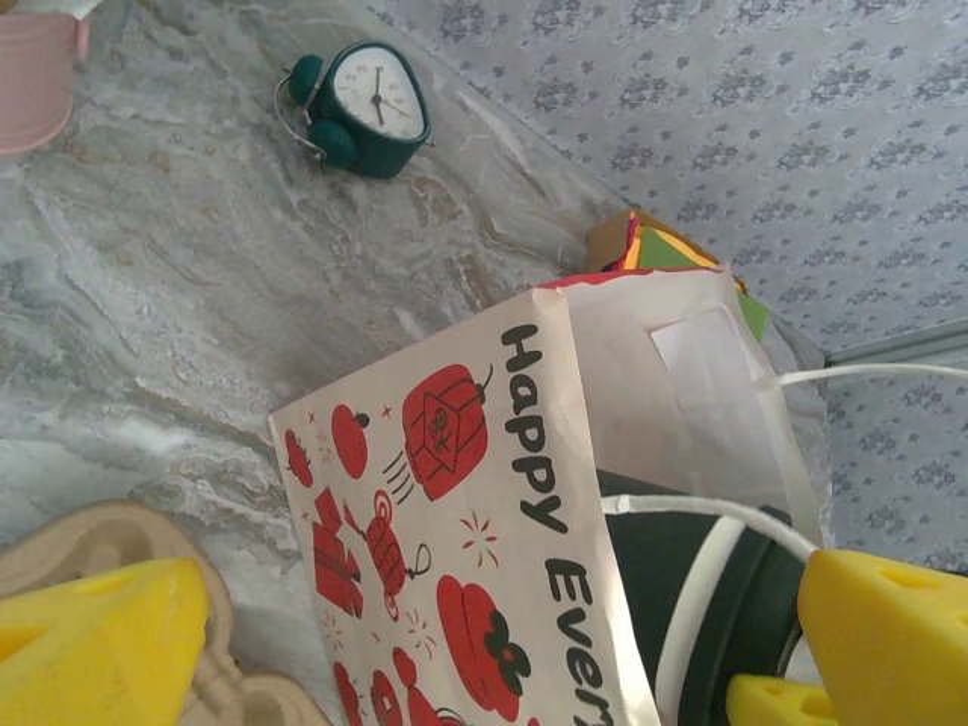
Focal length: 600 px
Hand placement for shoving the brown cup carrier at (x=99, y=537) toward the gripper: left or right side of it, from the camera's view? left
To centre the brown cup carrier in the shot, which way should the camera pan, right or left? left
